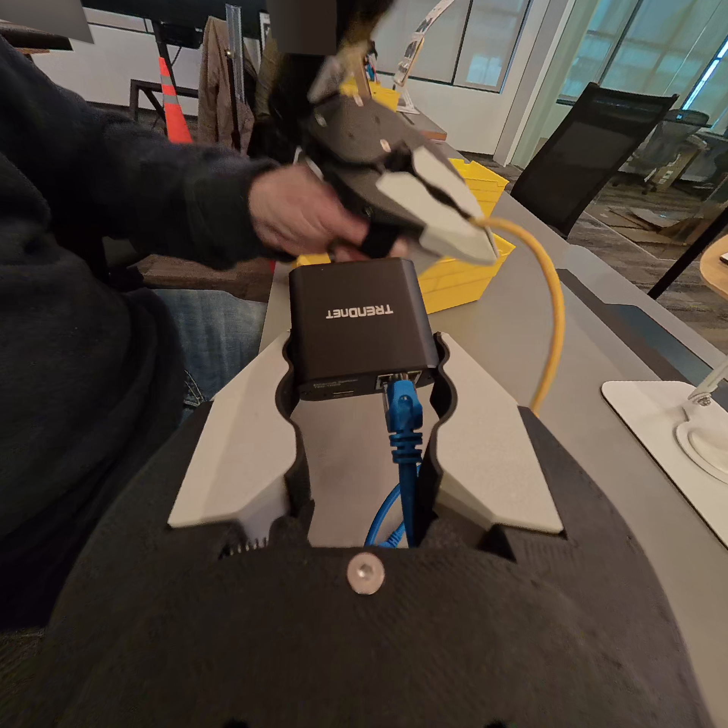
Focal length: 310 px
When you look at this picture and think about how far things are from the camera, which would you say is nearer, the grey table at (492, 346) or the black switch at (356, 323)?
The black switch, it seems.
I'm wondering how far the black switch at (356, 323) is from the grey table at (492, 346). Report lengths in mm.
Somewhere around 394 mm.
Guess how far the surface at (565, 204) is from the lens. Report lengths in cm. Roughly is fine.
Around 115 cm.
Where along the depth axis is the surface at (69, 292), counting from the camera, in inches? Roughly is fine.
I'd say 9 in.
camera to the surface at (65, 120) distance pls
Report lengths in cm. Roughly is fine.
Looks like 28 cm.
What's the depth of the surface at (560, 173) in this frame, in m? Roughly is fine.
1.21 m, roughly.
